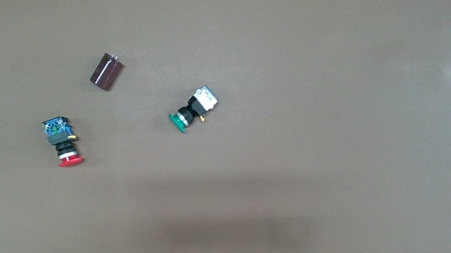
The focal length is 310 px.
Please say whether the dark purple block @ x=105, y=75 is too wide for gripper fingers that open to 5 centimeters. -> No.
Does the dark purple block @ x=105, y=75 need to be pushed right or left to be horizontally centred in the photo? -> Right.
